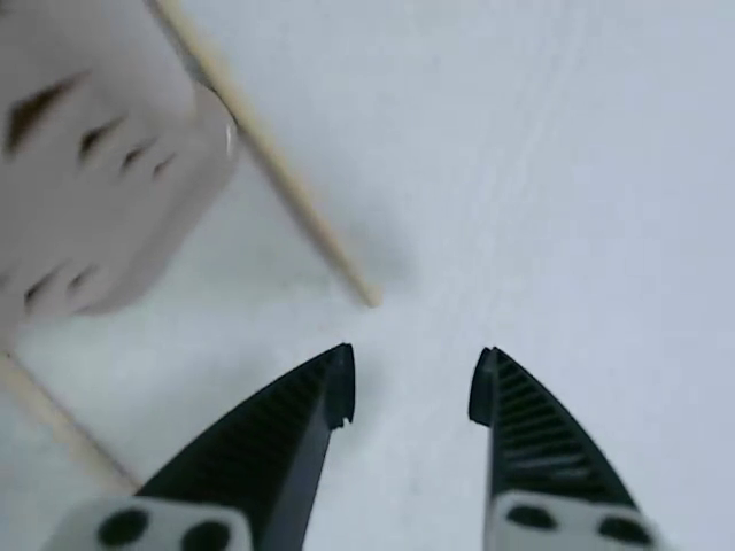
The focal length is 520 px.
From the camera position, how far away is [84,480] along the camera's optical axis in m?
0.155

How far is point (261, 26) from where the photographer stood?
0.145 meters

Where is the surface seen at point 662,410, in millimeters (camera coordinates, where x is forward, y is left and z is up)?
(182, -99, -47)

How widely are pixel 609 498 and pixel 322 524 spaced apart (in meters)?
0.113

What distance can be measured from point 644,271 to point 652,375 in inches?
1.45

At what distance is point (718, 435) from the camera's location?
0.613 feet

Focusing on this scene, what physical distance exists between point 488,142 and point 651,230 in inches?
2.49

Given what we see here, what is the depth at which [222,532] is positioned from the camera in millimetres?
72

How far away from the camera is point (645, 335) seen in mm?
177

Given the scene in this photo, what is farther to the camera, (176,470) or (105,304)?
(105,304)

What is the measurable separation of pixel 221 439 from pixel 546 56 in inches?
5.53

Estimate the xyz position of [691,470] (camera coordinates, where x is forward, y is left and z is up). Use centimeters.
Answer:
(18.7, -11.3, -7.0)

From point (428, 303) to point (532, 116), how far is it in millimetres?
66

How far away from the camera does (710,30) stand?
0.165 m

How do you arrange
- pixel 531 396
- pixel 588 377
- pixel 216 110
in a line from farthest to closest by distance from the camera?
pixel 588 377 → pixel 216 110 → pixel 531 396

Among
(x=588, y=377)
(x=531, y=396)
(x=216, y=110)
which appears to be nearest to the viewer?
(x=531, y=396)

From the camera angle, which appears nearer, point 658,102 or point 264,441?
point 264,441

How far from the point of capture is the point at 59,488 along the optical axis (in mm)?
155

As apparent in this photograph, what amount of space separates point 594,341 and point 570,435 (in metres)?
0.087

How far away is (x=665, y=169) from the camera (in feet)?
0.556

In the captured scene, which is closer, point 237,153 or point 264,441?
point 264,441

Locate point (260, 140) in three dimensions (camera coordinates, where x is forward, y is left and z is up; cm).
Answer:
(15.0, 3.4, 3.9)

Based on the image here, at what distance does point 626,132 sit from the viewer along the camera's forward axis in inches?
6.52
